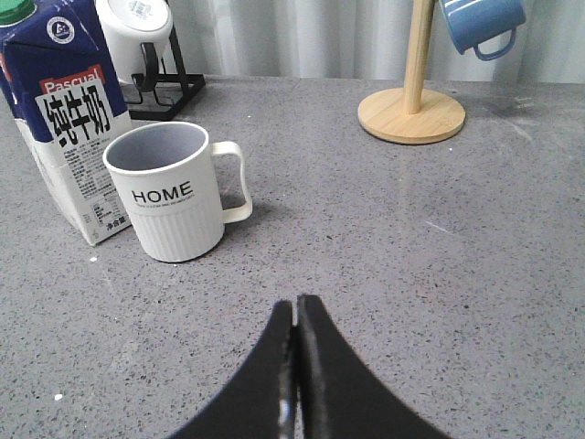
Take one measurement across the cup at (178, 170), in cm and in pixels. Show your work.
Actual size ~ 11.6 cm
Edges: (157, 122), (212, 246)
Size in the image = sqrt((212 - 157)**2 + (246 - 122)**2) = 136 px
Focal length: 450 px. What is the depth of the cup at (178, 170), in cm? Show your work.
Depth = focal length * actual size / size in the image = 450 * 11.6 / 136 = 38.4 cm
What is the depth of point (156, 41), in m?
0.533
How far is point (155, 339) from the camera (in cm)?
32.5
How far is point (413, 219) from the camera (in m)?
0.408
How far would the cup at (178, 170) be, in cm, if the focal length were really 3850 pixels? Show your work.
Depth = focal length * actual size / size in the image = 3850 * 11.6 / 136 = 328.4 cm
